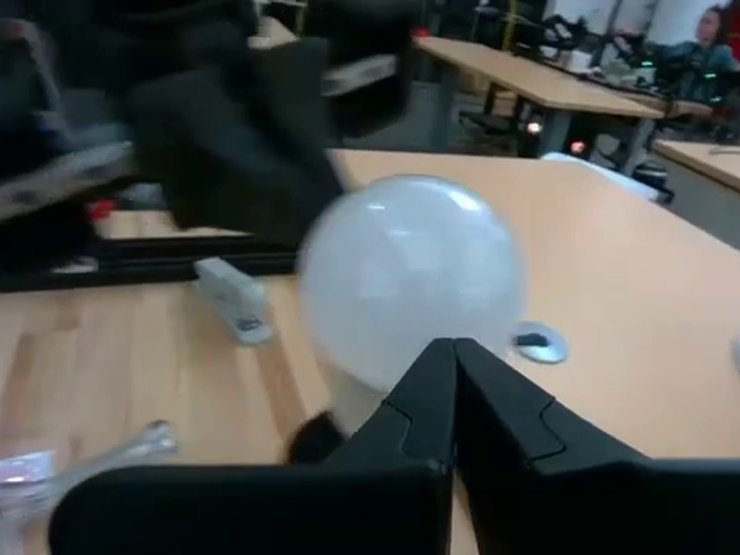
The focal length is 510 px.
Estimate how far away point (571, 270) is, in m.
0.766
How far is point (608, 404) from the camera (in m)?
0.517
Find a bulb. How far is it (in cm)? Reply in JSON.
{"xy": [410, 259], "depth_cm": 12.0}
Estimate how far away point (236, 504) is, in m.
0.034
